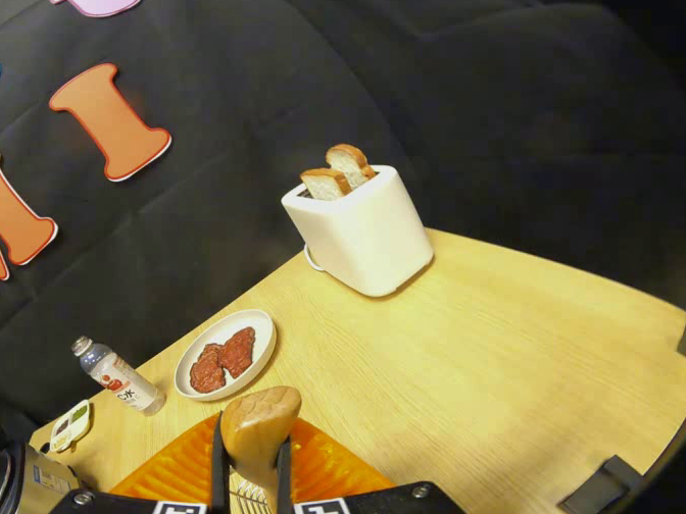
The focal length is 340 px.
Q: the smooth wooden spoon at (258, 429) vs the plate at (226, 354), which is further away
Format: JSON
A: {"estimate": "plate"}
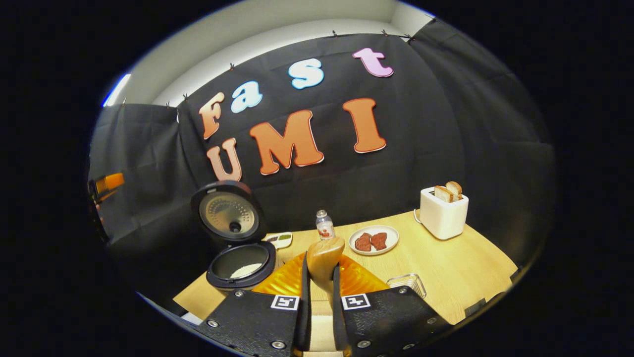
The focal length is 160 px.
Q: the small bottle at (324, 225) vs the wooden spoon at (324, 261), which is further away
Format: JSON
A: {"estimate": "small bottle"}
